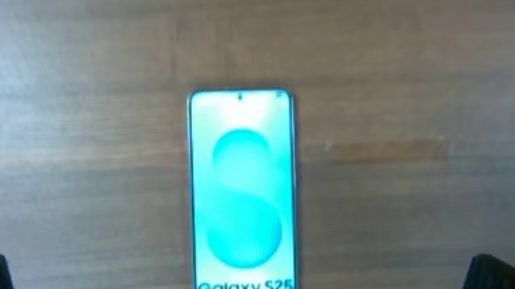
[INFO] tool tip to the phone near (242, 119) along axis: 21.5 centimetres
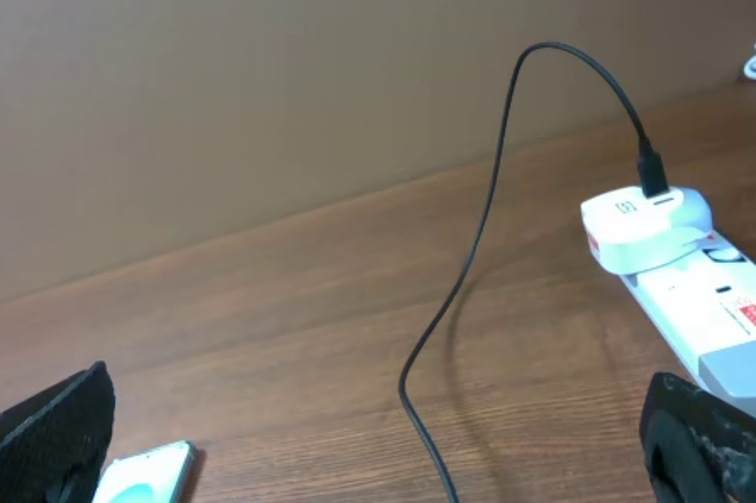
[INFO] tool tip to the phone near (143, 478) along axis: 17.1 centimetres
